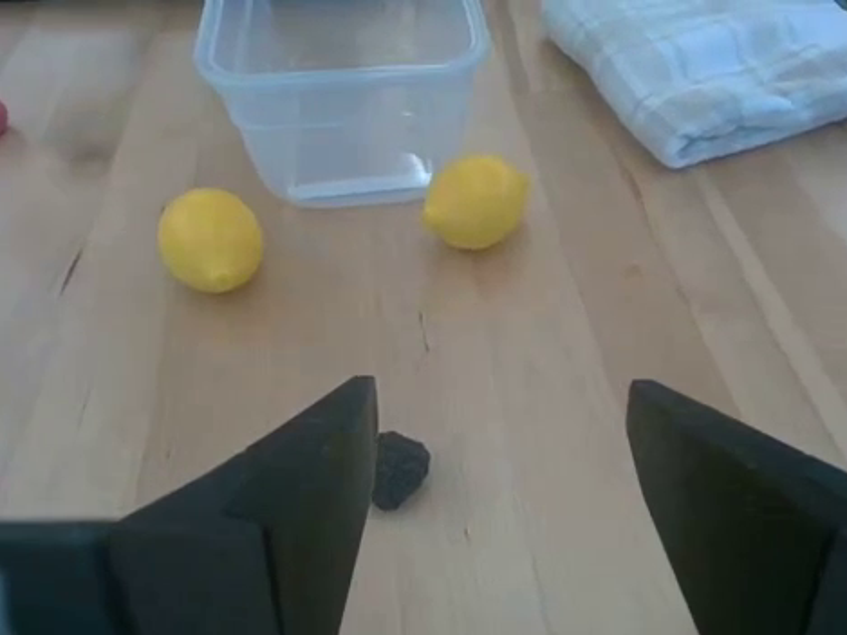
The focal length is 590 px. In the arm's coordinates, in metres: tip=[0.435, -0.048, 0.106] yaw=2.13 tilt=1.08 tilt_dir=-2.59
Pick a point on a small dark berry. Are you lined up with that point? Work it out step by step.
Small dark berry: at (401, 453)
Where the gripper would land if it went straight down: (476, 603)
Gap right in the picture ~ -0.026 m
Gap up in the picture ~ 0.046 m
Picture right, in the arm's axes = (cos(yaw), sin(yaw)) = (cos(2.13), sin(2.13)) = (-0.531, 0.848)
Picture up, in the arm's axes = (-sin(yaw), cos(yaw)) = (-0.848, -0.531)
Move = gap right * picture right + gap up * picture up = -0.026 * (-0.531, 0.848) + 0.046 * (-0.848, -0.531) = (-0.025, -0.046) m
New position = tip + move = (0.435, -0.048) + (-0.025, -0.046) = (0.410, -0.094) m
Length of the move = sqrt((-0.025)**2 + (-0.046)**2) = 0.052 m
Lined up (within 0.02 m)? 0.052 >= 0.02, so no
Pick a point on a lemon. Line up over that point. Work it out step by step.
Lemon: at (210, 228)
Where the gripper would land if it went straight down: (476, 603)
Gap right in the picture ~ -0.110 m
Gap up in the picture ~ 0.136 m
Picture right, in the arm's axes = (cos(yaw), sin(yaw)) = (cos(2.13), sin(2.13)) = (-0.531, 0.848)
Picture up, in the arm's axes = (-sin(yaw), cos(yaw)) = (-0.848, -0.531)
Move = gap right * picture right + gap up * picture up = -0.110 * (-0.531, 0.848) + 0.136 * (-0.848, -0.531) = (-0.057, -0.165) m
New position = tip + move = (0.435, -0.048) + (-0.057, -0.165) = (0.378, -0.213) m
Length of the move = sqrt((-0.057)**2 + (-0.165)**2) = 0.175 m
Lined up to begin with (within 0.02 m)? 0.175 >= 0.02, so no
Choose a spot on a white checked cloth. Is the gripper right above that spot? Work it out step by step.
White checked cloth: at (723, 74)
Where the gripper would land if it went straight down: (476, 603)
Gap right in the picture ~ 0.141 m
Gap up in the picture ~ 0.255 m
Picture right, in the arm's axes = (cos(yaw), sin(yaw)) = (cos(2.13), sin(2.13)) = (-0.531, 0.848)
Picture up, in the arm's axes = (-sin(yaw), cos(yaw)) = (-0.848, -0.531)
Move = gap right * picture right + gap up * picture up = 0.141 * (-0.531, 0.848) + 0.255 * (-0.848, -0.531) = (-0.291, -0.016) m
New position = tip + move = (0.435, -0.048) + (-0.291, -0.016) = (0.144, -0.064) m
Length of the move = sqrt((-0.291)**2 + (-0.016)**2) = 0.291 m
Lined up (within 0.02 m)? 0.291 >= 0.02, so no
